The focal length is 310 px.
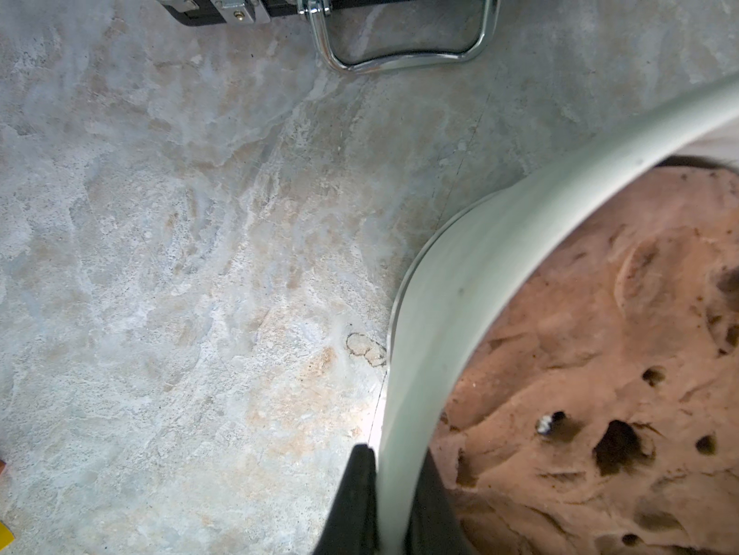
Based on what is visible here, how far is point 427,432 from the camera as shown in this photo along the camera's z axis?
6.0 centimetres

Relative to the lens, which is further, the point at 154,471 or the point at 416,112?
the point at 154,471

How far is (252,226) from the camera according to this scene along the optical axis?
0.774ft

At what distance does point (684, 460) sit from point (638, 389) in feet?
0.104

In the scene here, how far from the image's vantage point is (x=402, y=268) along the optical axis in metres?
0.227

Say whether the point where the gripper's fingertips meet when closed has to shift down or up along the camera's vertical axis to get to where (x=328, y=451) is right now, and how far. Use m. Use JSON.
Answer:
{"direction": "down", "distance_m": 0.080}

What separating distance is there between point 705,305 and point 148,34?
33.2 cm

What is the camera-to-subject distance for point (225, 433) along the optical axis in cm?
26.1

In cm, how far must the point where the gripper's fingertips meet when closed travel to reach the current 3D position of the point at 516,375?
4.5

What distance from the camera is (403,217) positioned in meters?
0.222

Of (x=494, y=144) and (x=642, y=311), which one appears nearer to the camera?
(x=642, y=311)

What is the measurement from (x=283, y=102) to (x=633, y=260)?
223 millimetres

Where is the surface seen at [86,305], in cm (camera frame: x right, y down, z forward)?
(-22.0, 2.1, 25.9)

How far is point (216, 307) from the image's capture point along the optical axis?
0.811 ft

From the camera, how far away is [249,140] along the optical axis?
0.229 m

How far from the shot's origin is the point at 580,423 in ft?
0.312

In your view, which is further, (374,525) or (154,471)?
(154,471)

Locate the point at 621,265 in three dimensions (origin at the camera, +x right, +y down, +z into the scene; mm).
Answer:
(70, -3, 81)

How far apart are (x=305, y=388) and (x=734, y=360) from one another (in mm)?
235

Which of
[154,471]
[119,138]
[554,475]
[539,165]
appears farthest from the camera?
[154,471]

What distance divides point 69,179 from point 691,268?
36.0cm

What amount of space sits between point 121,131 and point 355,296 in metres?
0.202

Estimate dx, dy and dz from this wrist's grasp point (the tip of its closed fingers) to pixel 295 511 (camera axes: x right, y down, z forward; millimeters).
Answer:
(-68, 132, 169)

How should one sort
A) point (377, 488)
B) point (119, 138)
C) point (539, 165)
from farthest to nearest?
point (119, 138)
point (539, 165)
point (377, 488)

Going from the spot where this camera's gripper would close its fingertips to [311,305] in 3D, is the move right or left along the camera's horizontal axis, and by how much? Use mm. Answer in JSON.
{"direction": "left", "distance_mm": 50}

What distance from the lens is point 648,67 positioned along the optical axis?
0.192 metres

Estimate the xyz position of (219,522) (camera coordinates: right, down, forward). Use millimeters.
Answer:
(-127, 196, 272)
